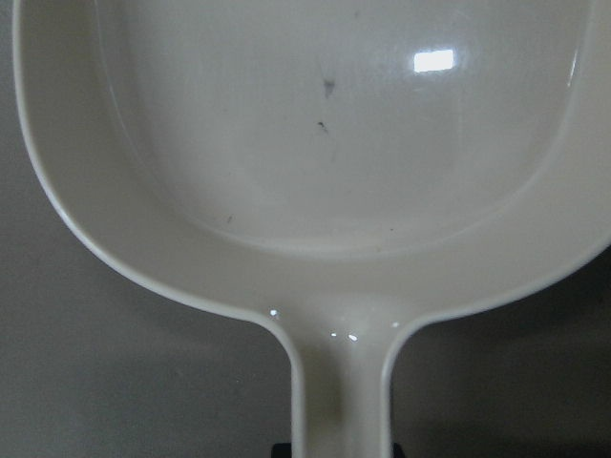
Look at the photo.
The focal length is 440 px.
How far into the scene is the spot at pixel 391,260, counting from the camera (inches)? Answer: The spot at pixel 391,260 sits about 6.9 inches away.
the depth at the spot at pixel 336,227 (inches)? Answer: Its depth is about 7.4 inches.
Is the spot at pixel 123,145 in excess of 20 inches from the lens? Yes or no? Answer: no
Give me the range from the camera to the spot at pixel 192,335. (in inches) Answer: About 8.8 inches.
